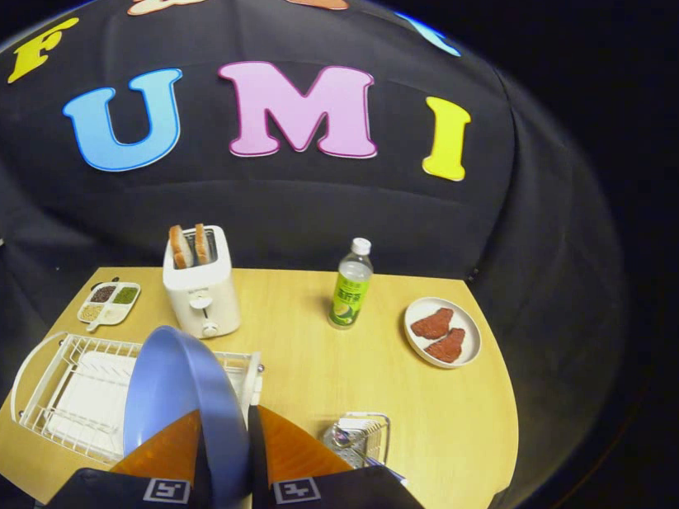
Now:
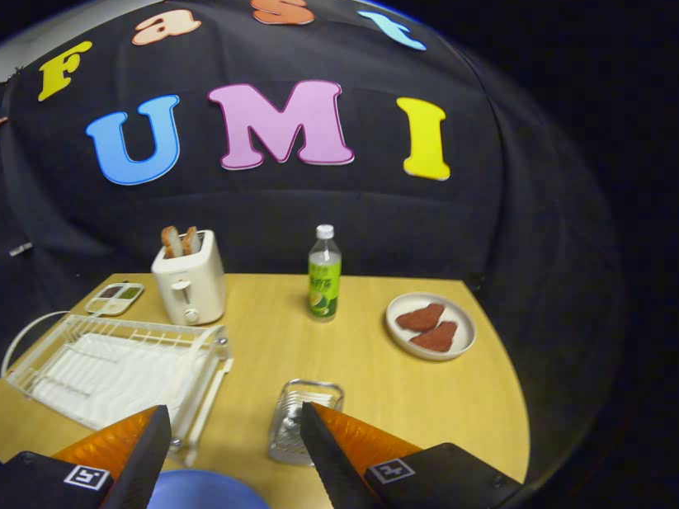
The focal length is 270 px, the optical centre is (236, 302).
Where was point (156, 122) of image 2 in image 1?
[152, 99]
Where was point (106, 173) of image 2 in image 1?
[89, 158]
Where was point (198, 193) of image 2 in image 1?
[199, 181]
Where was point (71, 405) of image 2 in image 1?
[96, 440]
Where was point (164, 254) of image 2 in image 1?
[174, 262]
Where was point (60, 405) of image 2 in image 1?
[83, 440]
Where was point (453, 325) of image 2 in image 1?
[461, 332]
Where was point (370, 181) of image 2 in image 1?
[386, 177]
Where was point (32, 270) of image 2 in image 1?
[6, 269]
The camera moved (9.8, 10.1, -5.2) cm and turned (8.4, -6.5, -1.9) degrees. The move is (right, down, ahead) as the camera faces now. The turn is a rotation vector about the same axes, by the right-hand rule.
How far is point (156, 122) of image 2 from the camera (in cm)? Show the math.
Same point in image 1: (152, 99)
Lens distortion: too large to triangulate
Depth by eye ≈ 57.3 cm
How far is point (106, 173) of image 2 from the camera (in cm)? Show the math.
Same point in image 1: (89, 158)
Lens distortion: too large to triangulate
Depth by eye ≈ 69.9 cm
